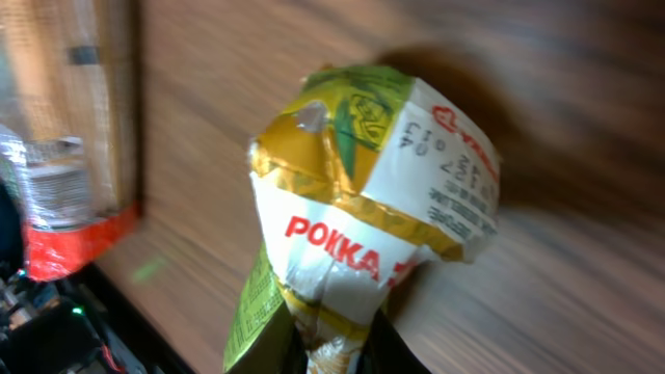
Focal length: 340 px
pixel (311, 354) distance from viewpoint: 0.070 m
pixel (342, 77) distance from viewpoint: 0.073 m
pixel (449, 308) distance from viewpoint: 0.120 m
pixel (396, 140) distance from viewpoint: 0.065 m
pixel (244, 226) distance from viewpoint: 0.175 m
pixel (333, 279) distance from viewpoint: 0.065 m
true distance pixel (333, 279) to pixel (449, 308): 0.074 m
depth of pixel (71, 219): 0.190 m
